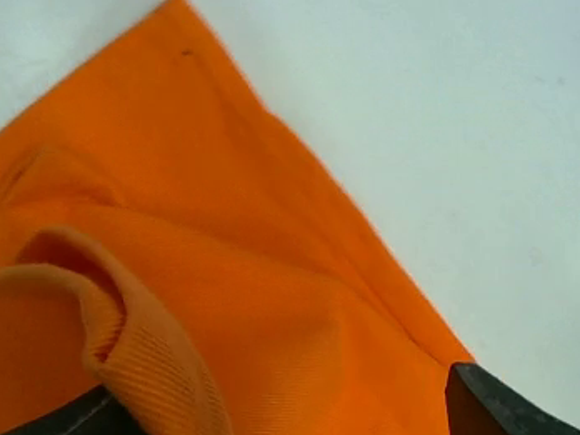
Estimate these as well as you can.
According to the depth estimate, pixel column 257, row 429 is 10.3 inches from the camera.
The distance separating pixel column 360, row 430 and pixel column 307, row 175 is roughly 4.8 inches.
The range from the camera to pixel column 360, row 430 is 11.8 inches.
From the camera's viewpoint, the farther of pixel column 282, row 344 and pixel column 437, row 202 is pixel column 437, row 202.
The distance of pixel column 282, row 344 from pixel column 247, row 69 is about 4.8 inches.
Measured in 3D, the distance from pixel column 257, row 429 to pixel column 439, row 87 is 7.5 inches.
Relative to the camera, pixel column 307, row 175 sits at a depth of 11.9 inches.
